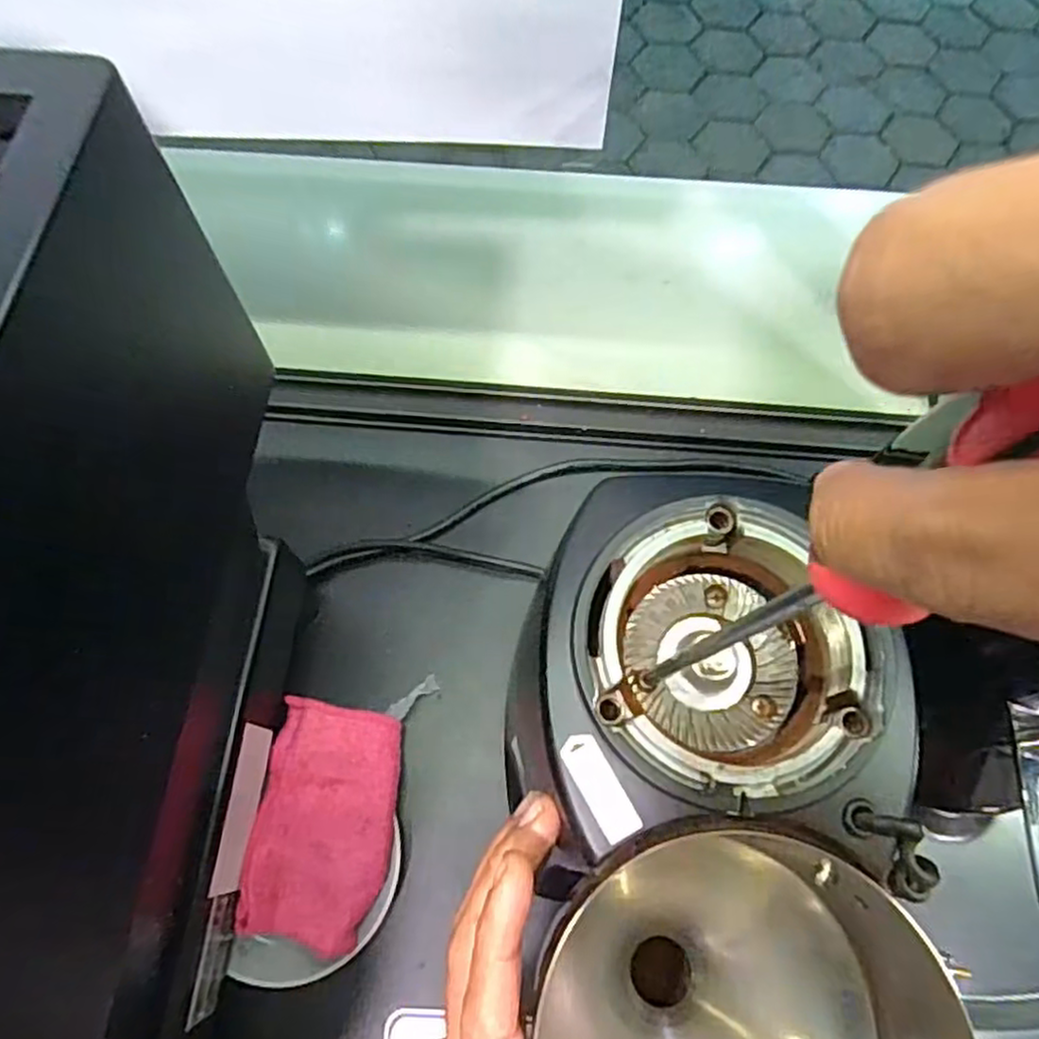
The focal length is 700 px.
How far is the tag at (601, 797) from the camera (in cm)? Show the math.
Opposite edges: (570, 736), (629, 837)
Real span ≈ 3.7 cm
Span in pixels = √((629 - 570)² + (837 - 736)²) = 117 px
Distance from the camera = focal length · real span / span in pixels = 700 · 3.7 / 117 = 22.1 cm
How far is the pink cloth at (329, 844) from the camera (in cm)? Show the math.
Opposite edges: (375, 711), (316, 955)
Real span ≈ 15.6 cm
Span in pixels = √((375 - 316)² + (955 - 711)²) = 251 px
Distance from the camera = focal length · real span / span in pixels = 700 · 15.6 / 251 = 43.5 cm
